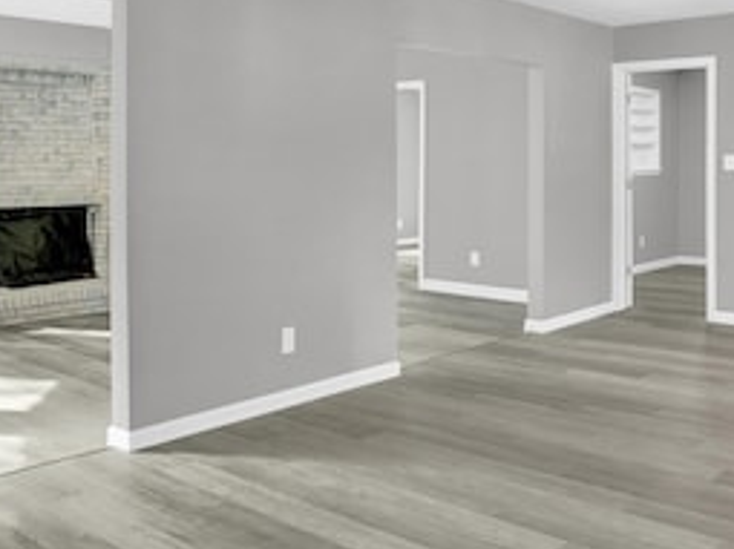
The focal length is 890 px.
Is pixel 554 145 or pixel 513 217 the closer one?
pixel 554 145

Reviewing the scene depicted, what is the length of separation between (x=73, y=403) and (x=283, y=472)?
1.52m

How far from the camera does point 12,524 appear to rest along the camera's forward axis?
3295mm

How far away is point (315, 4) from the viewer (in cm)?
479

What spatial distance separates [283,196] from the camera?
4.73 metres

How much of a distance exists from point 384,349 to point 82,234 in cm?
349

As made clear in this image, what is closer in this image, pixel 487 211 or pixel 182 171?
pixel 182 171

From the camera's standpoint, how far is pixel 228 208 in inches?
174

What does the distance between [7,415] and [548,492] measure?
2.68 meters

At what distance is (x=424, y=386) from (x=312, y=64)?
199 cm

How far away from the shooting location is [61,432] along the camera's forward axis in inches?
170

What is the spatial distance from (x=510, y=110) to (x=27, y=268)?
4593mm

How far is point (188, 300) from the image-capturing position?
428cm

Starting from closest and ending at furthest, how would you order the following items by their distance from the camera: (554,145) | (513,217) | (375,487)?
(375,487)
(554,145)
(513,217)

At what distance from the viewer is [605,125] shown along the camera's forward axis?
7.76 meters

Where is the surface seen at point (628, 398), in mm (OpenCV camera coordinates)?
(1429, 655, 5239)

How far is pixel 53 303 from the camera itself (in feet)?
23.5

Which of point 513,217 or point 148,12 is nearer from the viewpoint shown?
point 148,12

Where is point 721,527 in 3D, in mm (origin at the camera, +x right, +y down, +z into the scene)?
(1259, 888, 3500)

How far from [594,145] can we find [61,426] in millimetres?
4972

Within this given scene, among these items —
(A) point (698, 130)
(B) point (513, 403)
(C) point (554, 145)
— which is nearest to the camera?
(B) point (513, 403)

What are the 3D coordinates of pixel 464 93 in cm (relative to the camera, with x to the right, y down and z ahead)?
(94, -181, 876)

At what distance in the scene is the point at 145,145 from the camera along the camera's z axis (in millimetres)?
4006
